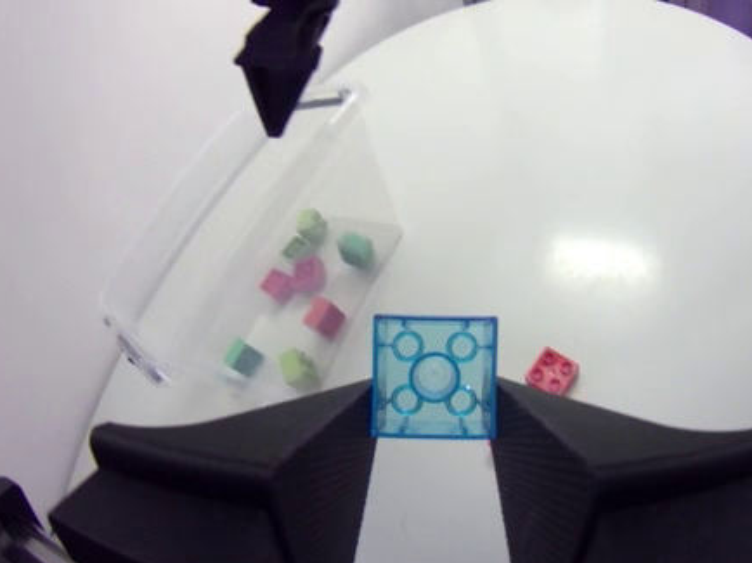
If the green duplo brick at (297, 364) and the translucent blue brick at (435, 352) were slid sideways until both sat on one line of sight from the camera, which would block the view of the other, the translucent blue brick at (435, 352) or the green duplo brick at (297, 364)?
the translucent blue brick
Suppose the lens is sharp at the distance of the translucent blue brick at (435, 352). Is the green duplo brick at (297, 364) blurry from being in front of the focus or behind the focus?
behind the focus
To help a person at the camera spot the green duplo brick at (297, 364), should I tell them it's left or right of the translucent blue brick at (435, 352)?
left
If I put my fingers on the right side of the translucent blue brick at (435, 352), from the camera's view, are they between the translucent blue brick at (435, 352) and the green duplo brick at (297, 364)?
no
